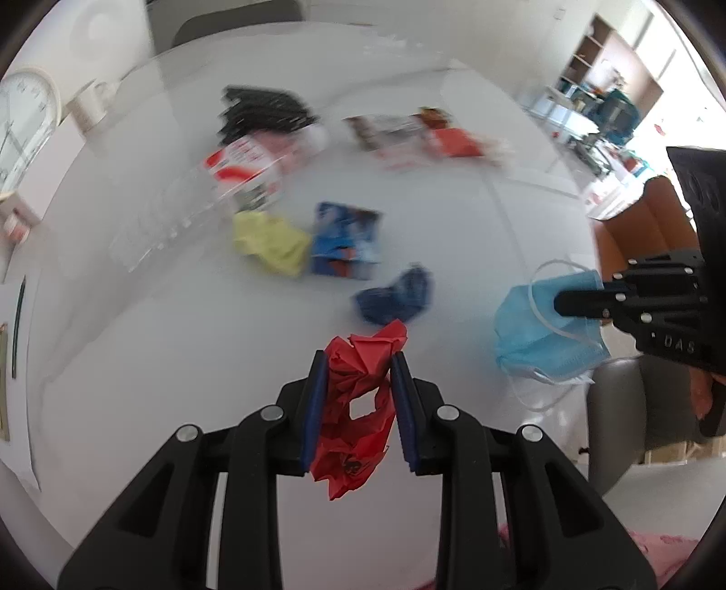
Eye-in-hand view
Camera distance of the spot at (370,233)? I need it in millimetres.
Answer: 222
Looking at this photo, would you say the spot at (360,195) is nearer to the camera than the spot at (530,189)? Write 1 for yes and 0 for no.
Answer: 1
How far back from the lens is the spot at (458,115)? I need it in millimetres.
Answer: 363
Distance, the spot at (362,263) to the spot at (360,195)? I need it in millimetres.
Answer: 93
